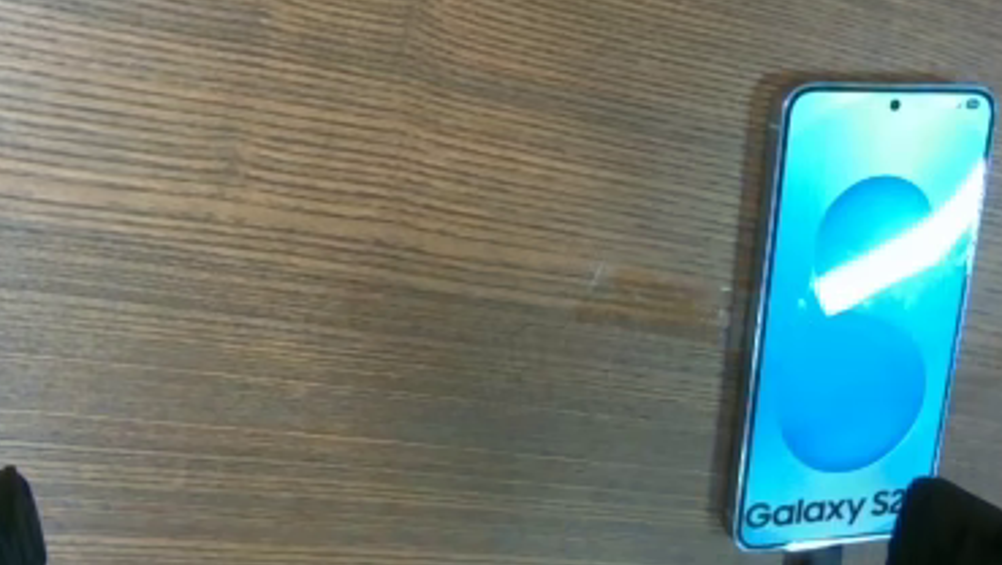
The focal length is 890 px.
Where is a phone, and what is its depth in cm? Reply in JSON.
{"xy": [886, 142], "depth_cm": 25.1}
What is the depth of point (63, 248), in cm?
21.4
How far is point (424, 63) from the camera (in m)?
0.225
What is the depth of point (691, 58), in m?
0.241
